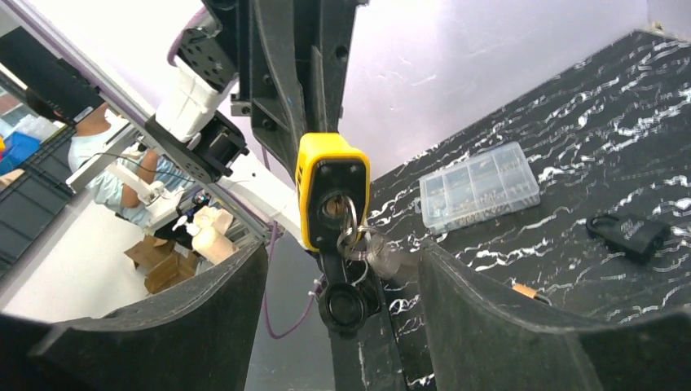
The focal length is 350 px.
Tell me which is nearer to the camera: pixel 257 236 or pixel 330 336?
pixel 330 336

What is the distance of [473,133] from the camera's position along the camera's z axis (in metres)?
0.816

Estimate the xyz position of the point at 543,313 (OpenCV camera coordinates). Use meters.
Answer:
(0.040, 0.023, 0.071)

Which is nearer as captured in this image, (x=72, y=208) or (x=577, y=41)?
(x=577, y=41)

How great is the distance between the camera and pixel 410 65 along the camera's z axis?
0.784 metres

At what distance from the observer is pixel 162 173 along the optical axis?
4.990ft

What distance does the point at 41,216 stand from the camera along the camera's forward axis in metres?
2.141

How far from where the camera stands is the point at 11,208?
2.021m

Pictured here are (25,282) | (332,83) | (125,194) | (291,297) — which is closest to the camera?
(332,83)

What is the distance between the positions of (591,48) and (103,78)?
3.403 feet

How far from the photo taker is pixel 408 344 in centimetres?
55.3

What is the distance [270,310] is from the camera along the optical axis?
781 millimetres

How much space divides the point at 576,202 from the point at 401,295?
32.3 cm

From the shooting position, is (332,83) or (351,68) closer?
(332,83)

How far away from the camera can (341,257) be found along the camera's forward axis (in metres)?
0.167

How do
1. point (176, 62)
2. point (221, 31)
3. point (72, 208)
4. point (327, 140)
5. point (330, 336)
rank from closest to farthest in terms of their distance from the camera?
point (327, 140)
point (221, 31)
point (176, 62)
point (330, 336)
point (72, 208)

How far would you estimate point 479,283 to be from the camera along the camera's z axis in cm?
9.5

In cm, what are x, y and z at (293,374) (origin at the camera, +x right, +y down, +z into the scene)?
(-9.4, 31.5, 63.3)

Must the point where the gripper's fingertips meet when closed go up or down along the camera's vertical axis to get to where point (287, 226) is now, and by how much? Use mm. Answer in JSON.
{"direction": "down", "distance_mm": 30}

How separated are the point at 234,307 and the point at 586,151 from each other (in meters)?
0.691

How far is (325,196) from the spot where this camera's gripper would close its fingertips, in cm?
1.9

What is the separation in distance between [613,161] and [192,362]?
689mm

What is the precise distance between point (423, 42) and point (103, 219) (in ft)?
8.705

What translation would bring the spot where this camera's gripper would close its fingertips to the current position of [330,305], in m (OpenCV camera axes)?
(0.001, 0.030, 0.010)

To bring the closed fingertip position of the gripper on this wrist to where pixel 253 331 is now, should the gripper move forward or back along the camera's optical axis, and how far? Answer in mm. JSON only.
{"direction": "back", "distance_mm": 24}

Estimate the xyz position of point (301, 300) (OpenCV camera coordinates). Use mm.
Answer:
(-96, 215, 750)

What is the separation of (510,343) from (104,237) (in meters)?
2.961
